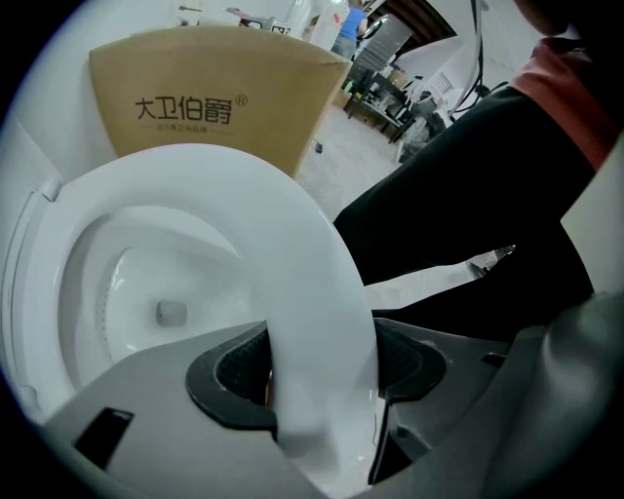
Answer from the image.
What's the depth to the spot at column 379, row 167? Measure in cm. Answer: 140.3 centimeters
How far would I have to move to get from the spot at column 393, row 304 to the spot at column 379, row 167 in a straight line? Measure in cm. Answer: 137.1 centimeters
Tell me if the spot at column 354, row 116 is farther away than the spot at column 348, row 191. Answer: yes
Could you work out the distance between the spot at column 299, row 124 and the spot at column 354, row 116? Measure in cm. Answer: 247.8 centimeters
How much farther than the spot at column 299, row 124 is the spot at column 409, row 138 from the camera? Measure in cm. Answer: 169.0 centimeters
